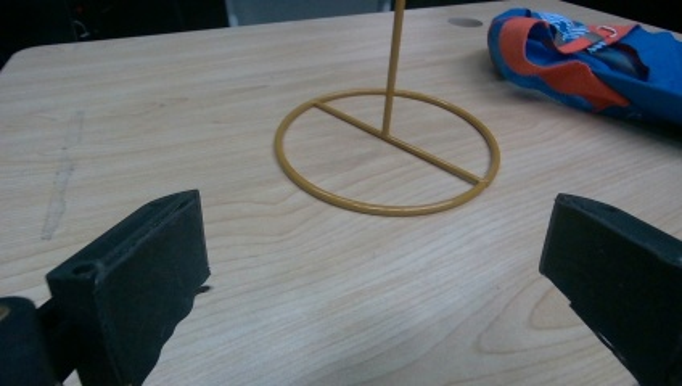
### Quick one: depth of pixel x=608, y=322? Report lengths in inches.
That's 2.9 inches.

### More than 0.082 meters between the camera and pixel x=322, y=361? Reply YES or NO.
YES

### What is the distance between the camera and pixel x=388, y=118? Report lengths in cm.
24.7 centimeters or so.

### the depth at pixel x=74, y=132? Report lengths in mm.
It's roughly 263 millimeters from the lens.

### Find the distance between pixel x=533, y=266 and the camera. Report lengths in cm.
The camera is 17.4 centimeters from pixel x=533, y=266.

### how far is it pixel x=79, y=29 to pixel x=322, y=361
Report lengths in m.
That's roughly 1.810 meters.

